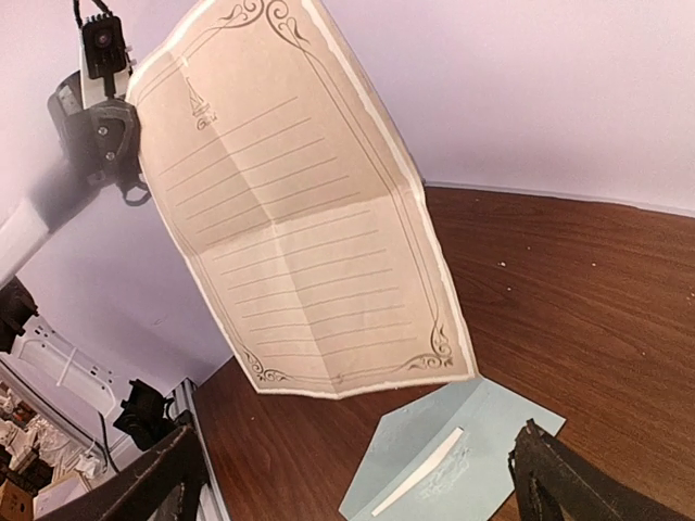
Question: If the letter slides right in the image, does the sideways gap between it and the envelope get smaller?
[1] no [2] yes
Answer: 2

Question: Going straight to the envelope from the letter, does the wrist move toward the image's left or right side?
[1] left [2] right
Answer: 2

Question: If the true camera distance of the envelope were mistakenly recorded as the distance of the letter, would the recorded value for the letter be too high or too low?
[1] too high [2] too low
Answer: 1

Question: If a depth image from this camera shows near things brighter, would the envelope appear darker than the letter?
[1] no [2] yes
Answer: 2

